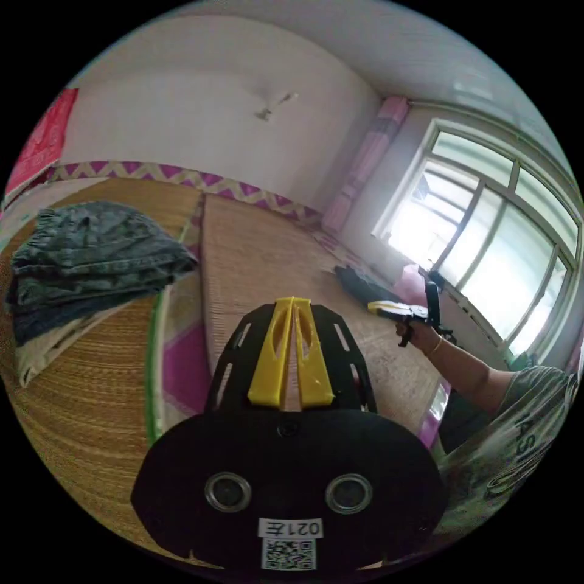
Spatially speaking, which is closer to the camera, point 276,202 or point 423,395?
point 423,395

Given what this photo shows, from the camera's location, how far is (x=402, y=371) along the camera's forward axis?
0.468 metres

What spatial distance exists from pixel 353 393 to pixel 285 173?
6.627ft

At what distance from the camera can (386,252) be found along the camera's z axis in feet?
5.046

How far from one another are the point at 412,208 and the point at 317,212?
45.62 inches

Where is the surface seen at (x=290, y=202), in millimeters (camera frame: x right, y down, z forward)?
(-61, -1073, 1818)

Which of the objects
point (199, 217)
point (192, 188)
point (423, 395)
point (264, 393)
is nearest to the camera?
point (264, 393)

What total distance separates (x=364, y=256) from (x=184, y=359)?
1.810 meters

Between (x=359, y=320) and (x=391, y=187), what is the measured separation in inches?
65.83

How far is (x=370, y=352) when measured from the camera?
1.559 feet

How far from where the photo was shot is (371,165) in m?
1.483

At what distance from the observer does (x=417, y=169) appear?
4.091ft

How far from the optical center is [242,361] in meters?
0.076

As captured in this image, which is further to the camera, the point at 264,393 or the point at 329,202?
the point at 329,202

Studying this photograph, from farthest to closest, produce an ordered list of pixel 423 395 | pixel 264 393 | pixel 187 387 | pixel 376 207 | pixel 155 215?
pixel 376 207 → pixel 155 215 → pixel 423 395 → pixel 187 387 → pixel 264 393

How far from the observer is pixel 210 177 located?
127.9 cm

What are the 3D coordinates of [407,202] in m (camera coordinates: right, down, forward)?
(1.204, -1.001, 1.457)

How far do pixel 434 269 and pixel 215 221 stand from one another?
174.7 centimetres

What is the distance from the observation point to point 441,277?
116.5 cm

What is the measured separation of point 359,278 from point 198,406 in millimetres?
825

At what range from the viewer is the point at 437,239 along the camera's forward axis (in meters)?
1.284

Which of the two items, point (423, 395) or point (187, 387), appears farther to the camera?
point (423, 395)

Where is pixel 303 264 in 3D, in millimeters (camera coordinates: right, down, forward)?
(38, -145, 798)
